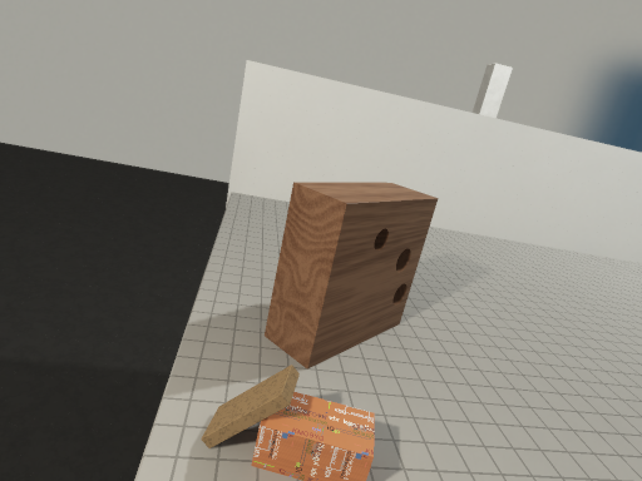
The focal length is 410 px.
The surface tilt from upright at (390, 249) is 1°.
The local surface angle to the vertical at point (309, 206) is 0°.
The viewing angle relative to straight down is 72°.
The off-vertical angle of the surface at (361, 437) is 90°.
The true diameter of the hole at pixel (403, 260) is 0.035 m.
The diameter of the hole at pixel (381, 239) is 0.029 m.
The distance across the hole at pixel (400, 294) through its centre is 0.034 m.
